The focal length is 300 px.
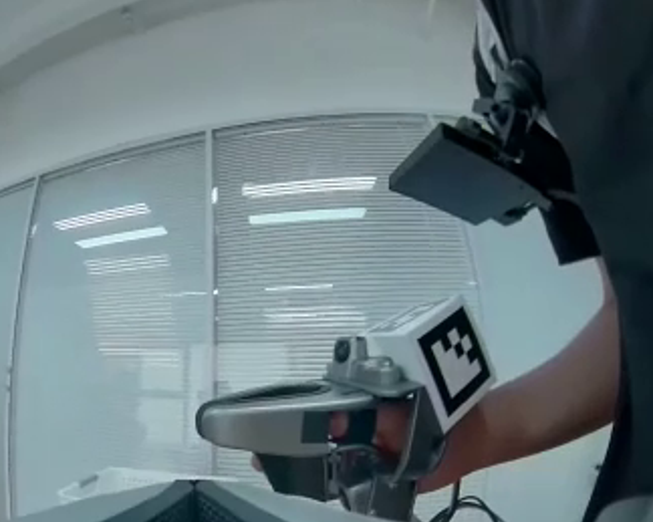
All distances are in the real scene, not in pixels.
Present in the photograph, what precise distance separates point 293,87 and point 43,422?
216.7cm

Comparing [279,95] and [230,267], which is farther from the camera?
[279,95]

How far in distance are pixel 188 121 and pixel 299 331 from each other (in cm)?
124.1

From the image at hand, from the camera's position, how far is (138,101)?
1.559 meters

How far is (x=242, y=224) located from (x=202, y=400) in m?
0.773

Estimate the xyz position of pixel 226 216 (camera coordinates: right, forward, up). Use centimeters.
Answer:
(-42.7, 133.5, 21.0)

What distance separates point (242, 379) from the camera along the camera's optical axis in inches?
43.00

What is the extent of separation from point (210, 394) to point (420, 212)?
1.180 meters

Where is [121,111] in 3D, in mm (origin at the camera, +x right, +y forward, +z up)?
(-1110, 1526, 976)

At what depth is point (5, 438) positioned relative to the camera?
0.755 meters

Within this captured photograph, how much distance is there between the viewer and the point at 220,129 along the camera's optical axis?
1500 millimetres

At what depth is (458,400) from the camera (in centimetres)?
17.4

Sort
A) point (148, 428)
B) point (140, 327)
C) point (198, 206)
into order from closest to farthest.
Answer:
point (148, 428)
point (140, 327)
point (198, 206)

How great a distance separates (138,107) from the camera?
1539 mm

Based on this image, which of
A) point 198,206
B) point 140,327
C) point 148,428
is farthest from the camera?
point 198,206

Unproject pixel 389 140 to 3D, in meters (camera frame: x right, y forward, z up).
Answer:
(0.323, 1.575, 0.581)

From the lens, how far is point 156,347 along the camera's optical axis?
108.2 centimetres

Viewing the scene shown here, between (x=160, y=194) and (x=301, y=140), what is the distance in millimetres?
731

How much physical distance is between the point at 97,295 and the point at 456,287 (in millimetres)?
1587

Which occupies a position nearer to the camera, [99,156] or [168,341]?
[168,341]

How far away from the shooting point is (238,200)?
137.0cm

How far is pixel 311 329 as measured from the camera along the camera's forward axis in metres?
1.201
